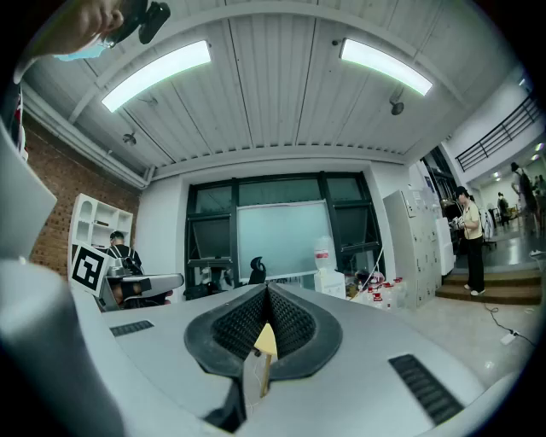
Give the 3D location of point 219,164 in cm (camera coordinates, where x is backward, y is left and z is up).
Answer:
(-200.9, 86.2, 95.0)

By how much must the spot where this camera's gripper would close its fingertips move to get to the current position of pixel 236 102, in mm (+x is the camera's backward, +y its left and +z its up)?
(-1106, 400, 1463)

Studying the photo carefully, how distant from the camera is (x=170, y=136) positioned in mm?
1466

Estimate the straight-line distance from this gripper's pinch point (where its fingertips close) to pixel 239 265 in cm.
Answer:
207.4

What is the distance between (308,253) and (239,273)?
3.830ft

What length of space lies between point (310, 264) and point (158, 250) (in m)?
2.552

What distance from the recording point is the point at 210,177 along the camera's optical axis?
7.094ft

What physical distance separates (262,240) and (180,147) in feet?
6.801

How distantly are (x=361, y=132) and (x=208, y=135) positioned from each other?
243.1 cm

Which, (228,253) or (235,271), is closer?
(235,271)

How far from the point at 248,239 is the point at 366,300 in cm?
199.6

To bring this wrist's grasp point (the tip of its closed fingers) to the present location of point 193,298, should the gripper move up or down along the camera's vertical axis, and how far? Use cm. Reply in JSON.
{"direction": "down", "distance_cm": 109.3}

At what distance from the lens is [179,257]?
1.821 m

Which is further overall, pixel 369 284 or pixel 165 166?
pixel 165 166

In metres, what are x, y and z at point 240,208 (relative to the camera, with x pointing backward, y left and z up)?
(-2.226, 0.534, 0.206)

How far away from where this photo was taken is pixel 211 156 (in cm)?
200.7

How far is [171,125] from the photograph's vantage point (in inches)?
50.83

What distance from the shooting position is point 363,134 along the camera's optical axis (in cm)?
167.6

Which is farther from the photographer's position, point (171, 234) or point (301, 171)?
point (301, 171)

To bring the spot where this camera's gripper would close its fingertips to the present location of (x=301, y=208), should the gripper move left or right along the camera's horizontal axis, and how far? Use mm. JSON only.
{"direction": "right", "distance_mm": 544}

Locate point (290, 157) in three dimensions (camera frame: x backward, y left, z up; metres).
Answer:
(-2.017, -0.328, 1.047)

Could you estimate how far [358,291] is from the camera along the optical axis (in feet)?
5.320

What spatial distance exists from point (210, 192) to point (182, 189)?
528mm

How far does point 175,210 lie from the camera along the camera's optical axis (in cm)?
189.9

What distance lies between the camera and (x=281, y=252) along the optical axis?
6.784 ft
